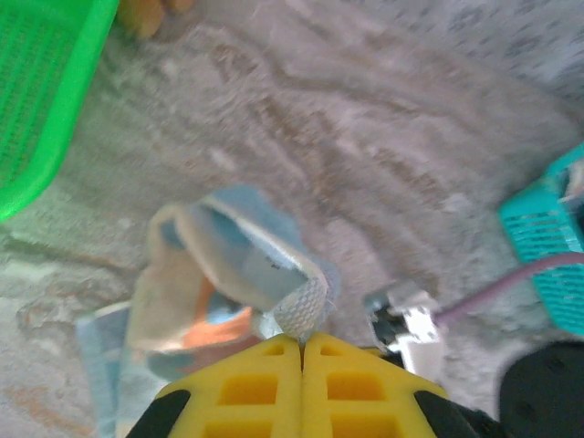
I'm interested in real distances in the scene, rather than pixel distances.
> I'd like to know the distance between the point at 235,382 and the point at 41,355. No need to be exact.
My estimate is 300 millimeters.
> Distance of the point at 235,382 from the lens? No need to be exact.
Around 71 millimeters.
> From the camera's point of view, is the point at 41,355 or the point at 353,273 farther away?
The point at 353,273 is the farther one.
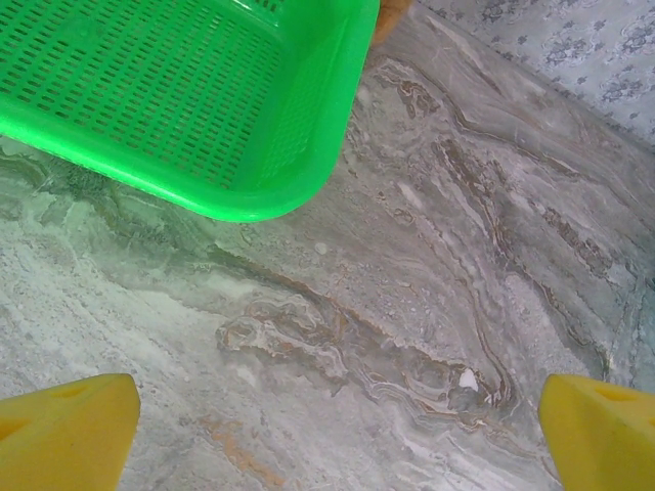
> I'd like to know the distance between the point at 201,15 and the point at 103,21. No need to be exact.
My estimate is 77 millimeters.
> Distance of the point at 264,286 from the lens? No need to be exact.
Around 305 millimeters.
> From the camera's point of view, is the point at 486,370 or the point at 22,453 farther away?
The point at 486,370 is the farther one.
